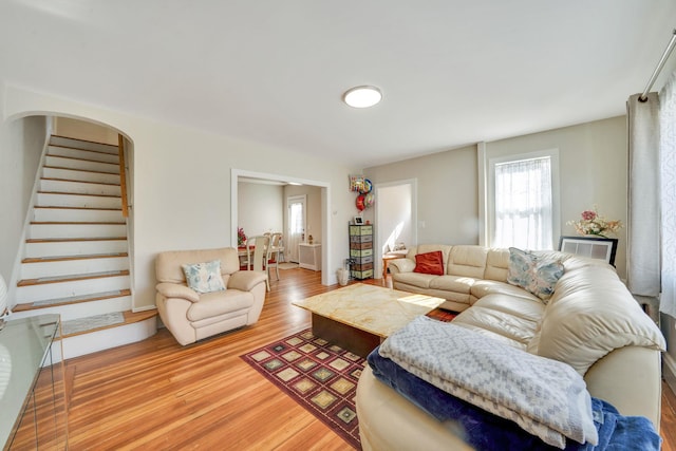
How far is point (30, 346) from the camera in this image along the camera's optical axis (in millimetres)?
1339

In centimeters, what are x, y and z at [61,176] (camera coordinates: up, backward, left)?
(69, -358, 393)

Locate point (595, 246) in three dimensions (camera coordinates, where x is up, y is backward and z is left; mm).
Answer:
(-247, -2947, -3012)

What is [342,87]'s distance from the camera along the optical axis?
88.6 inches

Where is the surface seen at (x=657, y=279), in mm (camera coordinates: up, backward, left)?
(-454, -2121, -2693)

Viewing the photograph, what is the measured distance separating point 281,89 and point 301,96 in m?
0.21

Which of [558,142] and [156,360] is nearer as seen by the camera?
[156,360]

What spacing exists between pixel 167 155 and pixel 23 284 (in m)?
1.88

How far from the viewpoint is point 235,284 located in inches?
122

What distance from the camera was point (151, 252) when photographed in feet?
9.71

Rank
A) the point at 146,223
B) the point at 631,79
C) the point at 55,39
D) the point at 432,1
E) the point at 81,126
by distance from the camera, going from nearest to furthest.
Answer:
the point at 432,1
the point at 55,39
the point at 631,79
the point at 146,223
the point at 81,126

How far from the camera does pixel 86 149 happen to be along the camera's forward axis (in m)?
4.16

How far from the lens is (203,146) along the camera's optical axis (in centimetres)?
338

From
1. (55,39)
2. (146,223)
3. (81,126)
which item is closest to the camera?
(55,39)

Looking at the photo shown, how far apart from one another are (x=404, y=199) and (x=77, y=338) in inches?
254

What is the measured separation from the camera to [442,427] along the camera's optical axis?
735mm

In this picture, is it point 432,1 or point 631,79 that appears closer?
point 432,1

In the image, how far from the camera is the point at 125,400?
5.94 ft

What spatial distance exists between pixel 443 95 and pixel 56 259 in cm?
452

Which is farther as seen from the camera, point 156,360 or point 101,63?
point 156,360

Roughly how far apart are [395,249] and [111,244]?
563cm

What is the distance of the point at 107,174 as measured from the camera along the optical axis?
3943 mm

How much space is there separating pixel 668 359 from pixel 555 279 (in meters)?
0.86
